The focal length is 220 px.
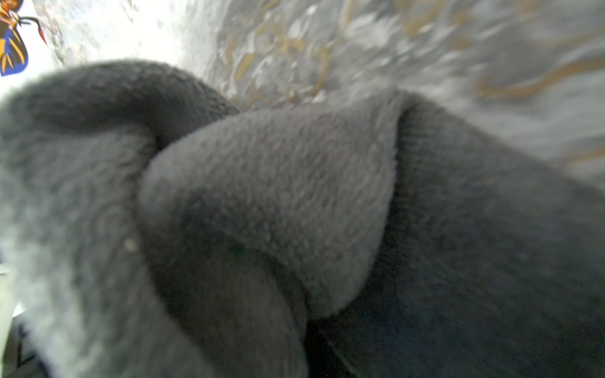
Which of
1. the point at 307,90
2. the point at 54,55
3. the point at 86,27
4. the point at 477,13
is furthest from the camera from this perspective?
the point at 54,55

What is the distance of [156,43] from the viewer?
4.46 inches

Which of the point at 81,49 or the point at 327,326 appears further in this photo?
the point at 81,49

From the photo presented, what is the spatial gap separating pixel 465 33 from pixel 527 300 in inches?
2.35

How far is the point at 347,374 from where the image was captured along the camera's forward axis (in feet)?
0.23

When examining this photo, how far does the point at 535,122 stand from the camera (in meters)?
0.05

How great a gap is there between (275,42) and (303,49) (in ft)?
0.04

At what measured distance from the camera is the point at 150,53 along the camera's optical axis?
119 millimetres

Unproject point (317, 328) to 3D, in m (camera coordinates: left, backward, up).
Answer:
(-0.005, -0.072, -0.042)

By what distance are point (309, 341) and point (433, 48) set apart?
0.08 metres

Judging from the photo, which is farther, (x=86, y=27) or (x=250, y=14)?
(x=86, y=27)

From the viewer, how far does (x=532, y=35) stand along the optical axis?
43 mm

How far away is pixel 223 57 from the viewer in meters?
0.09

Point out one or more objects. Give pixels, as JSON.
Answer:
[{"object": "bunched grey cloth", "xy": [272, 200]}]

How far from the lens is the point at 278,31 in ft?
0.23

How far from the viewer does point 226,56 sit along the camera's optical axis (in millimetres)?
87

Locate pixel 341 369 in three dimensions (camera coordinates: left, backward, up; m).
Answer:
(-0.012, -0.071, -0.053)
